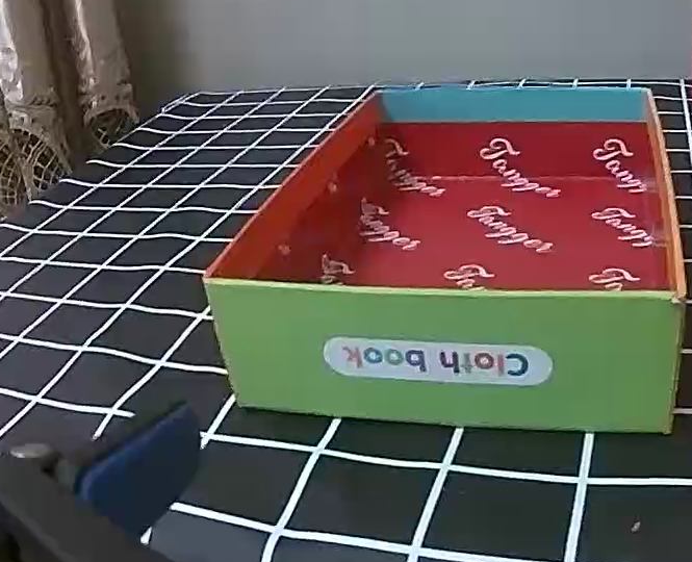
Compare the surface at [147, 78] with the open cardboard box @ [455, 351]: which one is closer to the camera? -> The open cardboard box @ [455, 351]
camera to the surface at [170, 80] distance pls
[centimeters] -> 80.8 cm
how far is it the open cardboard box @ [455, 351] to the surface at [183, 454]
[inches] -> 5.5 in
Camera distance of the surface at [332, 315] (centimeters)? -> 25.8 cm
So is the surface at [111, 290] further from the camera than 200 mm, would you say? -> Yes
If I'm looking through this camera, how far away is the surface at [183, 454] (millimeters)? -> 128 mm
